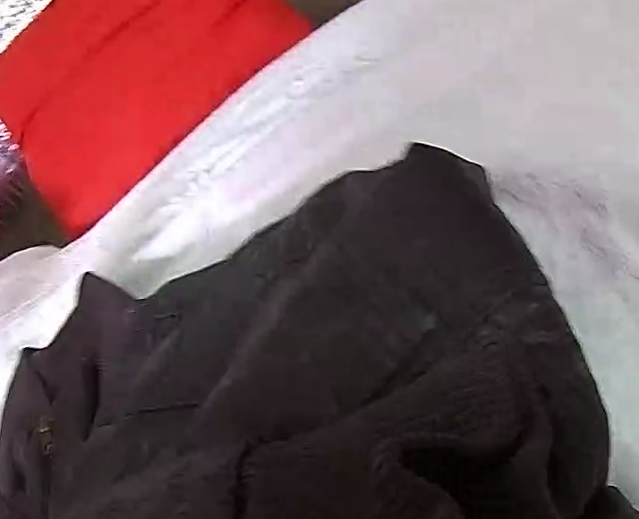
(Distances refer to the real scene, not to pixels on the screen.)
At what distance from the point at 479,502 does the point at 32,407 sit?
0.320 metres

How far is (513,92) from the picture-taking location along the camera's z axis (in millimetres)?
259

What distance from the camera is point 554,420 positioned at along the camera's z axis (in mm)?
109

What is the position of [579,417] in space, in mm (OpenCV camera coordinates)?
(58, 33, 110)

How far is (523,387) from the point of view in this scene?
0.115m

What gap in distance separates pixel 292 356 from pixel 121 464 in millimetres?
116

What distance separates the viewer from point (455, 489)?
104 mm

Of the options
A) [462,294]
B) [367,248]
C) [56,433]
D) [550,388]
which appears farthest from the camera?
[56,433]

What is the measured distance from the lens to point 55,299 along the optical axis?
1.585ft

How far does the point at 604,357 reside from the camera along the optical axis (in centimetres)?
15.0

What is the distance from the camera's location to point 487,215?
16.2 cm

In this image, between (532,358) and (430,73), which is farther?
(430,73)

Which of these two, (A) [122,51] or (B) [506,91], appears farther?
(A) [122,51]

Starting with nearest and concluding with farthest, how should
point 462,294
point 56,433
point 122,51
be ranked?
point 462,294 < point 56,433 < point 122,51

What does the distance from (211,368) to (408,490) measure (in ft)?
0.452

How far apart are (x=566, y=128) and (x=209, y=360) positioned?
0.183m

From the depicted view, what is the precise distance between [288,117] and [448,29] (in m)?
0.130

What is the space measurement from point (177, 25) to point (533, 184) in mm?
554

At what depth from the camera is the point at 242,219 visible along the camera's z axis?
0.326m

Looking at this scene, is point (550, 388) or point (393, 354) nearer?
point (550, 388)

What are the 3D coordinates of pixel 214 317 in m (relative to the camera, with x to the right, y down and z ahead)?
(-0.047, 0.025, 0.246)

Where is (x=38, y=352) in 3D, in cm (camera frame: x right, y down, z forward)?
(-20.9, 5.5, 36.9)

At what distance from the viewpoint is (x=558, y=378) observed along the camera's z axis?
115 mm
